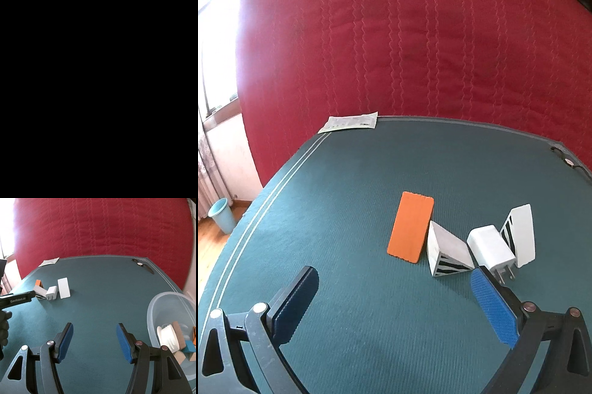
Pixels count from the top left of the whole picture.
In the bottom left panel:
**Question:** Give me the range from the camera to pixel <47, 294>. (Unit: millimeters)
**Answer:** 234 millimeters

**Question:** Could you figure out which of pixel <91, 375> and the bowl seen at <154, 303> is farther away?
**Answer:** the bowl seen at <154, 303>

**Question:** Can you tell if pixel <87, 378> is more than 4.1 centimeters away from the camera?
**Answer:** yes

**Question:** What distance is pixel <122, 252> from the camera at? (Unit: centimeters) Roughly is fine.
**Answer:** 57 centimeters

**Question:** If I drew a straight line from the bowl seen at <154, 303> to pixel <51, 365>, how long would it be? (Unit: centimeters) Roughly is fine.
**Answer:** 20 centimeters

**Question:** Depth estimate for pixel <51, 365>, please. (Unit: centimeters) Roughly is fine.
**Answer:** 4 centimeters

